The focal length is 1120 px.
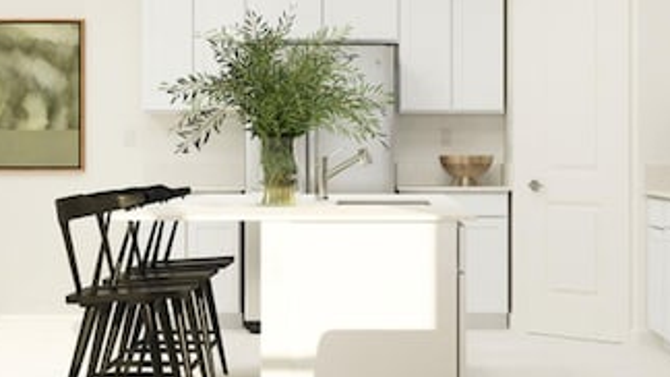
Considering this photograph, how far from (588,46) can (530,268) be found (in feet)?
4.41

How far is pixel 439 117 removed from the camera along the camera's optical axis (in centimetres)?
734

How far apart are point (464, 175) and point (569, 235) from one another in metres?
0.90

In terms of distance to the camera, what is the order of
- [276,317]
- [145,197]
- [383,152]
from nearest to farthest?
1. [276,317]
2. [145,197]
3. [383,152]

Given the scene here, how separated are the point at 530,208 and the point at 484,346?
3.07ft

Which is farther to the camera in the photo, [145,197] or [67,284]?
[67,284]

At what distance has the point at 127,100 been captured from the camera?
24.6 ft

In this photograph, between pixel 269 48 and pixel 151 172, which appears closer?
pixel 269 48

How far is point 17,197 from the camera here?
24.8 ft

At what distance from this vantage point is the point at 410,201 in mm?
4748

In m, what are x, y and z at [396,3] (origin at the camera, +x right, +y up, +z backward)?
(0.38, 1.17, -7.04)

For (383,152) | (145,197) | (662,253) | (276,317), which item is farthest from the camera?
(383,152)

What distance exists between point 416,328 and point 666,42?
3.24 meters

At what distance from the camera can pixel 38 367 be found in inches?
221

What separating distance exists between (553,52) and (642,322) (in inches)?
63.8

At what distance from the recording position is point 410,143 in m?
7.36

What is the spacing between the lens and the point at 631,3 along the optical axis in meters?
6.22

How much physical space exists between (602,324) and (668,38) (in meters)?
1.64

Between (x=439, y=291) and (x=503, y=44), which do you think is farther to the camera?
(x=503, y=44)

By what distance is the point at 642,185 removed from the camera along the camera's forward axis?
20.2ft

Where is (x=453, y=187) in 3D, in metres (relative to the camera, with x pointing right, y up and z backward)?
(0.74, 0.01, -6.97)

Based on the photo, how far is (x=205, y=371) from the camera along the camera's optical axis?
4.81 metres

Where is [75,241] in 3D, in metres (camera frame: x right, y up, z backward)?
(-1.70, -0.34, -7.46)
